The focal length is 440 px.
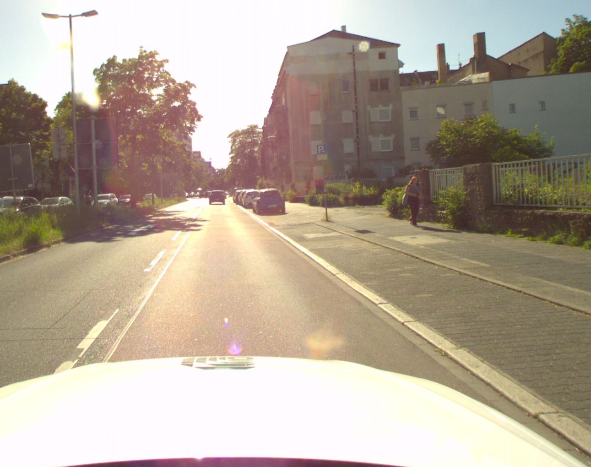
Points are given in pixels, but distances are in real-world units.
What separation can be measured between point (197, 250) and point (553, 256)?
24.1ft

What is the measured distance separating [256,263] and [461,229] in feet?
23.5

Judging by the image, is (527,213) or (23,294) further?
(527,213)

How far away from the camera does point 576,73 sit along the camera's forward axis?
54.9 m

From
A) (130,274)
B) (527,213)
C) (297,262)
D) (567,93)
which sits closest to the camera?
(130,274)

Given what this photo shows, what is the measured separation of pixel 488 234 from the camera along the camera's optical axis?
493 inches

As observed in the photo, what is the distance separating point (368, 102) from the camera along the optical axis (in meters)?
55.7

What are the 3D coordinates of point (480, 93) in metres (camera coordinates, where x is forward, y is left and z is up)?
(55.75, -21.00, 16.41)

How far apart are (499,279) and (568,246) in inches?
142

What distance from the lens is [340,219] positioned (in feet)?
63.5

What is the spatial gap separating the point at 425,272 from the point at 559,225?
4.19m

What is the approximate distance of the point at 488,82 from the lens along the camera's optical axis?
55559 millimetres

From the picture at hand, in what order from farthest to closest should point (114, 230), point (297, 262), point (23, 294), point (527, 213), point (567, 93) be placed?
point (567, 93) > point (114, 230) > point (527, 213) > point (297, 262) > point (23, 294)

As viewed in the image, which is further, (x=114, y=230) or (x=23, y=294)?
(x=114, y=230)

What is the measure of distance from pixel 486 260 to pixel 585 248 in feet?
7.06

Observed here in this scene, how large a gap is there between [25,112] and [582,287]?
4088cm

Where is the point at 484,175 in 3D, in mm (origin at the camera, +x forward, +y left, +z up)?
(13126, -4939, 1611)

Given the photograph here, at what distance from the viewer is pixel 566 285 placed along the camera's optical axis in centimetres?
692

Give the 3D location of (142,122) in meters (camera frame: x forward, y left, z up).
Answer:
(29.26, 10.83, 7.66)

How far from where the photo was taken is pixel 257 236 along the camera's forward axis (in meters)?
14.7

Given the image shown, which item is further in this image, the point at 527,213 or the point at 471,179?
the point at 471,179

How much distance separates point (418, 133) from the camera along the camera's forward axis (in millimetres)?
56621

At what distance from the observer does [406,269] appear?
8567 mm
